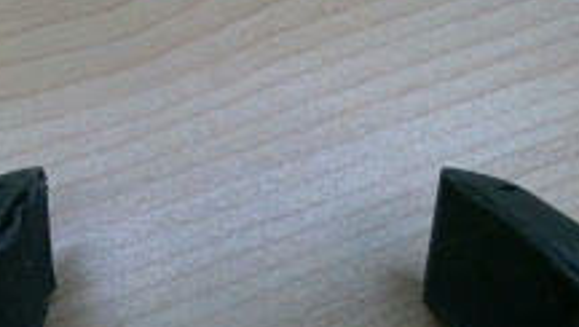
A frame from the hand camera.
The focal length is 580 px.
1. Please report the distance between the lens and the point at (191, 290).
Its depth is about 10.3 cm.
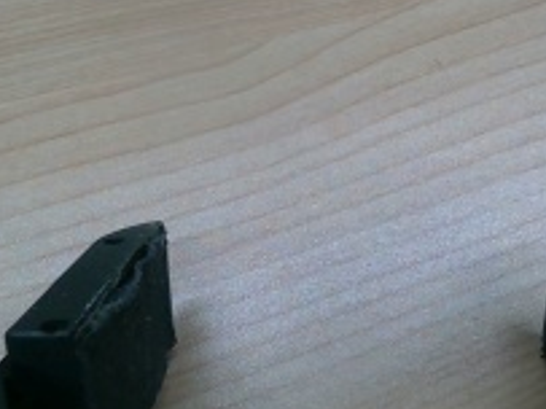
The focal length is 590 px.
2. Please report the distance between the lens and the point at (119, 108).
Its depth is about 13.5 cm.
